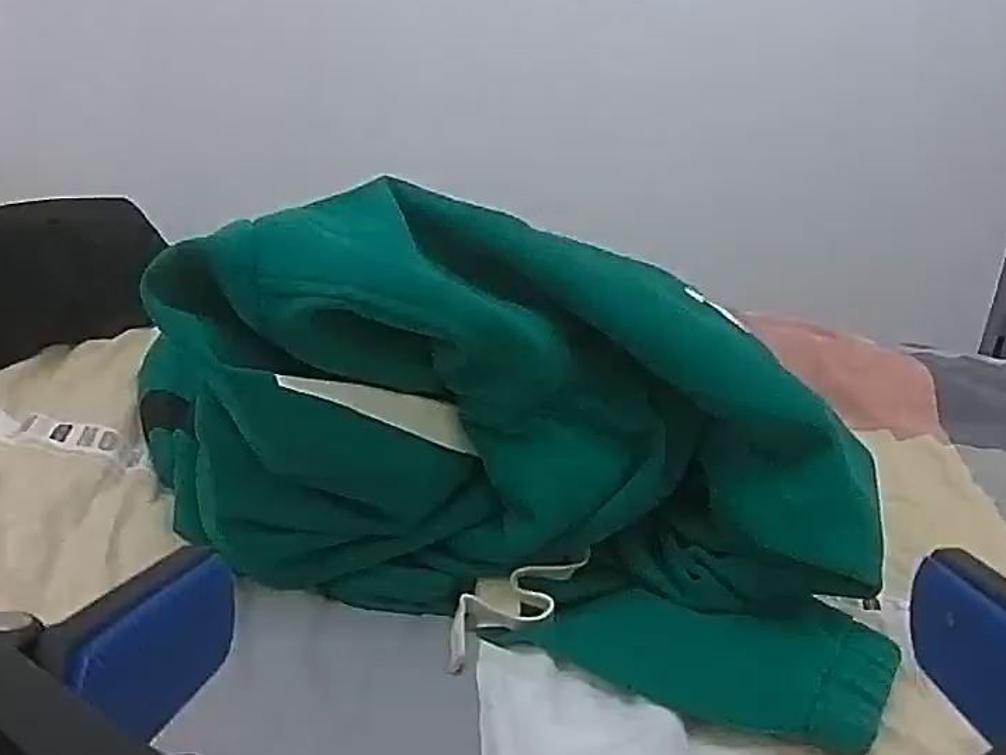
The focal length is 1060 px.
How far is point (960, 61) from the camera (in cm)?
195.6
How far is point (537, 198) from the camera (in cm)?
196.0
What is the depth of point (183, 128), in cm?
181.9
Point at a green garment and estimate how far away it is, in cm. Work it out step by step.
Position in the image: (628, 436)
Endpoints: (487, 577), (592, 246)
Size in pixels = sqrt((592 - 487)**2 + (577 - 246)**2) = 347 px
Physical size ~ 19.0 cm
Distance from the camera = focal length * physical size / size in pixels = 1060 * 19.0 / 347 = 58.0 cm
